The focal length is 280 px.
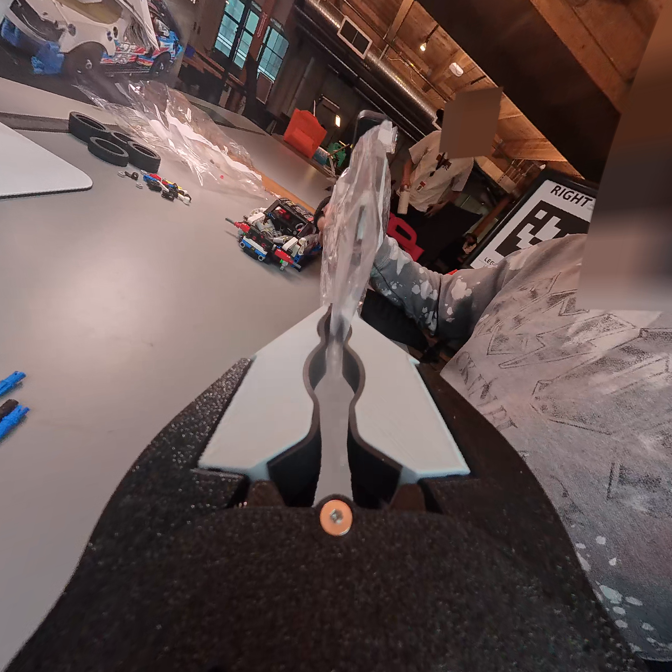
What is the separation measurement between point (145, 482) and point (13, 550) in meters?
0.111

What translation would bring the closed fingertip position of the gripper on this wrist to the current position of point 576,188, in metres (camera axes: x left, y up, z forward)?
(-0.564, 0.332, 0.508)

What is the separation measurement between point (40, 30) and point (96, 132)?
159mm

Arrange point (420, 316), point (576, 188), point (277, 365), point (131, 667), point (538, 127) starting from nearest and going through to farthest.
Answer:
1. point (131, 667)
2. point (277, 365)
3. point (420, 316)
4. point (576, 188)
5. point (538, 127)

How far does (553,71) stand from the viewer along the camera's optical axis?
306.2cm

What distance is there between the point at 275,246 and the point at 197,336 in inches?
8.98

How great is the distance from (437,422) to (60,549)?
16.2 cm

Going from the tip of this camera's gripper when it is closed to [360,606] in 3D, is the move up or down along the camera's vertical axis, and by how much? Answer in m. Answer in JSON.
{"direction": "down", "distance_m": 0.054}

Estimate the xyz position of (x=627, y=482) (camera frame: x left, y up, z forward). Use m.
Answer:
(-0.203, -0.102, 0.196)

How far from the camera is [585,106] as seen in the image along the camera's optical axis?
10.495 feet

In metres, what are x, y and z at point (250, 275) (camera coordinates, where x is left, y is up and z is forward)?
(0.114, 0.080, 0.376)

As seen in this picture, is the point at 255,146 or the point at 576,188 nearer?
the point at 576,188

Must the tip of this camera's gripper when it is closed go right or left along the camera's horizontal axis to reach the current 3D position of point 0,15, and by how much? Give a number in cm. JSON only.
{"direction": "left", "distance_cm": 27.4}

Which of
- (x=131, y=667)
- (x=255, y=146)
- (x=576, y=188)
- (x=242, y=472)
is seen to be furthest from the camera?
(x=255, y=146)

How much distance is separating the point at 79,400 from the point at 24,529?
64mm

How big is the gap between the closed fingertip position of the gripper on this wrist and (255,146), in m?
1.151

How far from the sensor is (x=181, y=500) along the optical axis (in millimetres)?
58

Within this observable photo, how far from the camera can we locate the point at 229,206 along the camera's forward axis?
52.0 centimetres

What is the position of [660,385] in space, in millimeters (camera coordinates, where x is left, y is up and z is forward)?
(-238, -36, 207)

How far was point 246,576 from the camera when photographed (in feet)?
0.146

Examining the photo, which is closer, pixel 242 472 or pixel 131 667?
pixel 131 667

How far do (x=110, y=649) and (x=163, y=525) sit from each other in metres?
0.017

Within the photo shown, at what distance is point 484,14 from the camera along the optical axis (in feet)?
9.404

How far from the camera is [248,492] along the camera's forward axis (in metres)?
0.060

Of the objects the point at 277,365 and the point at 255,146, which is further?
the point at 255,146

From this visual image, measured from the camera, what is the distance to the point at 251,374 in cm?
9.0

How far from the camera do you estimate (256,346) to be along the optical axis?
11.00 inches
